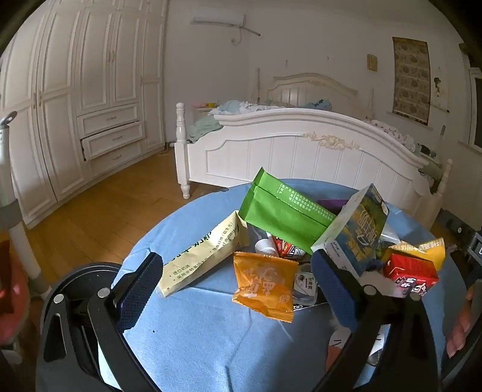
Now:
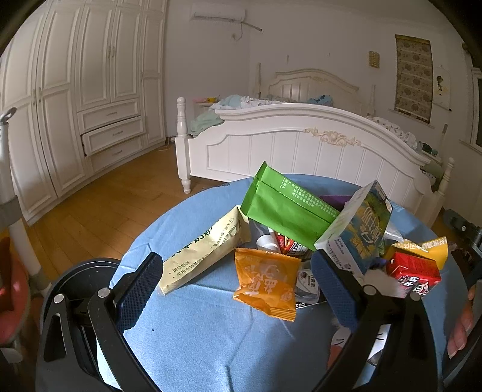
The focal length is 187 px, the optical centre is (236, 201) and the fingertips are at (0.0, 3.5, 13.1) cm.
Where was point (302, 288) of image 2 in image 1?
[299, 290]
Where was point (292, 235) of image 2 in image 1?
[289, 238]
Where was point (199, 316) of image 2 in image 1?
[199, 318]
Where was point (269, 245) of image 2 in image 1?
[267, 249]
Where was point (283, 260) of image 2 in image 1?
[281, 263]
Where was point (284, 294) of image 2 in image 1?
[282, 296]
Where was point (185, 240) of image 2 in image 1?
[184, 244]
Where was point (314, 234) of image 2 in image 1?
[311, 238]
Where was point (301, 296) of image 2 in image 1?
[298, 298]
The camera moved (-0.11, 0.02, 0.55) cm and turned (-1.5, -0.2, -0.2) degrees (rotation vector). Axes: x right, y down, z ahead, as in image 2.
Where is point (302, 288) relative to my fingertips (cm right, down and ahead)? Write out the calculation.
Same point in image 1: (299, 290)
Lens distortion: too large to triangulate
Estimated depth ≈ 16.0 cm
Right of the camera ≈ 6.5 cm
Down from the camera ≈ 8.5 cm
From the fingertips = (right, down, depth) - fingertips = (6.5, 8.5, 16.0) - (0.0, 3.5, 13.1) = (6.5, 5.0, 2.9) cm
If I closed now, would that point be between the fingertips? no
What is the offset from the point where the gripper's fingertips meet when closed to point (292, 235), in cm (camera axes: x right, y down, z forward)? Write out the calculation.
Same point in image 1: (289, 238)
Lens distortion: small
Corrected for the turn = (289, 238) rotated by (1.5, 0.2, 0.2) degrees = (289, 233)
Disparity in x = 289 - 292 = -3 px, too small to triangulate
Estimated depth ≈ 16.8 cm
Right of the camera ≈ 5.2 cm
Down from the camera ≈ 3.2 cm
From the fingertips = (right, down, depth) - fingertips = (5.2, 3.2, 16.8) - (0.0, 3.5, 13.1) = (5.2, -0.3, 3.7) cm
If I closed now, would that point be between the fingertips? no
